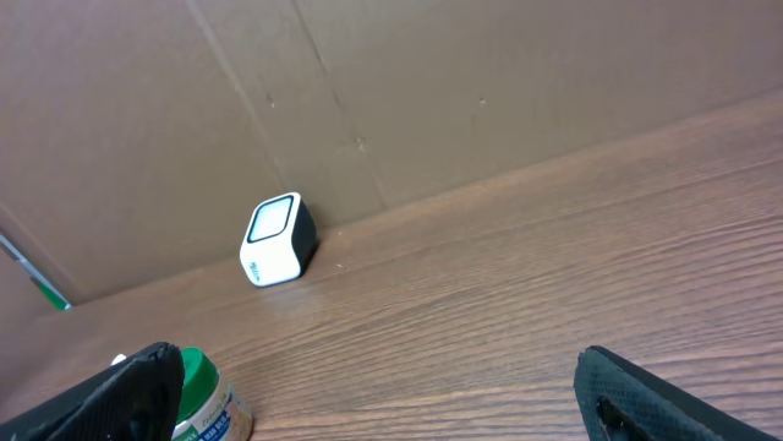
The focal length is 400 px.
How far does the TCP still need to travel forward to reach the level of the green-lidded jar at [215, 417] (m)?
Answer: 0.145 meters
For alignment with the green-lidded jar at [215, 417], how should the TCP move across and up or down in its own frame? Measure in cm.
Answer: left by 13.7 centimeters; down by 20.1 centimeters
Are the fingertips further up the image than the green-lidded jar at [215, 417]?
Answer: yes
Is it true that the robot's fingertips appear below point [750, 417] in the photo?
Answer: no
